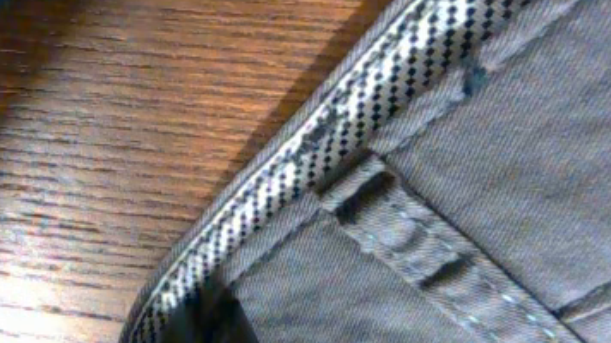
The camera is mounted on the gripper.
<question>Let me know whether the surface at column 246, row 204 is farther from the camera than 20 cm.</question>
<answer>No.</answer>
<question>How far apart, point to point, are the surface at column 170, row 103 and the surface at column 145, row 282? A rough figure will do. Tell me briefly.</question>
<answer>Close to 3 cm.</answer>
<question>If you measured straight from the surface at column 395, row 134 to the surface at column 309, row 242 with a ruler, what would you get? A rough figure will do. Answer in a sentence.</question>
<answer>It comes to 2 cm.</answer>
<question>Work out how far the surface at column 325, row 342 is from the camera's viewpoint. A rough figure will do. Tell me briefly.</question>
<answer>Maybe 10 cm.</answer>
<question>How long would a straight line from the surface at column 325, row 342 to the surface at column 278, row 240 be? A rough figure will do. Tell me briefly.</question>
<answer>About 2 cm.</answer>
<question>How far back from the lens is the surface at column 278, row 240? A rough figure will do. Tell me briefly.</question>
<answer>Depth: 9 cm.</answer>
<question>Report the depth value at the surface at column 309, row 242. A rough figure will do. Answer in a sentence.</question>
<answer>It's roughly 9 cm from the lens.</answer>
<question>camera to the surface at column 170, row 103 distance pls
A rough figure will do. Answer in a sentence.</question>
<answer>The surface at column 170, row 103 sits about 8 cm away.</answer>
